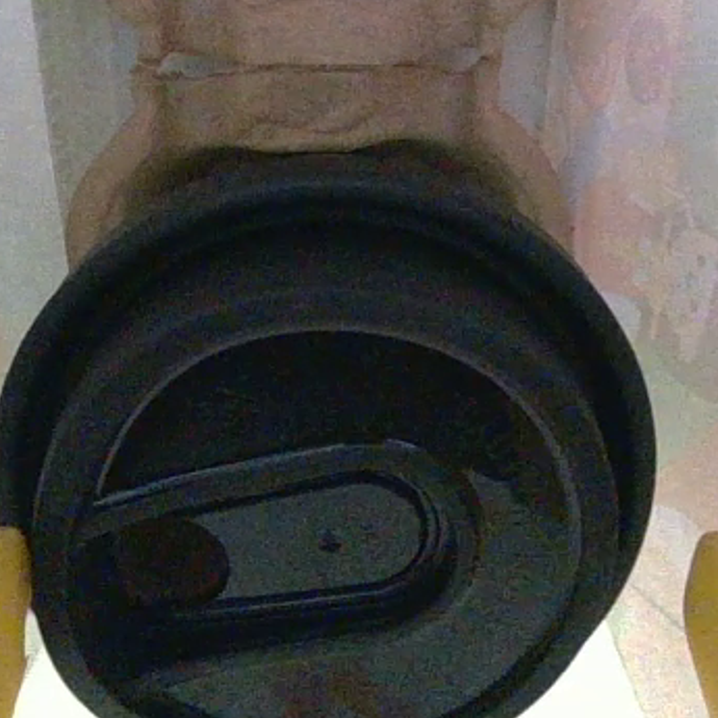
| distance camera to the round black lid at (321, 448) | 0.09 m |
